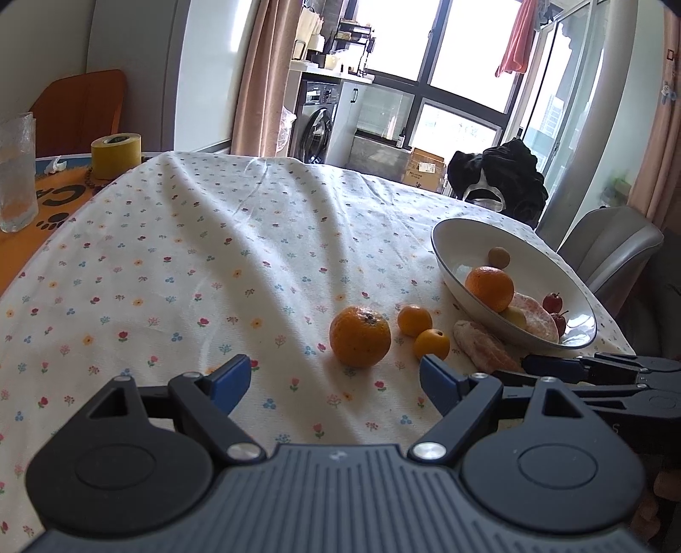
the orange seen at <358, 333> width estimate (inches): 1.5
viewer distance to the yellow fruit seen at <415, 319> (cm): 22.7
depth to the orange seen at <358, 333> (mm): 187
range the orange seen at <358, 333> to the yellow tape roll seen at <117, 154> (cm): 40.7
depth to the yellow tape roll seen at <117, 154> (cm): 33.4
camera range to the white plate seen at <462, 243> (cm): 34.0
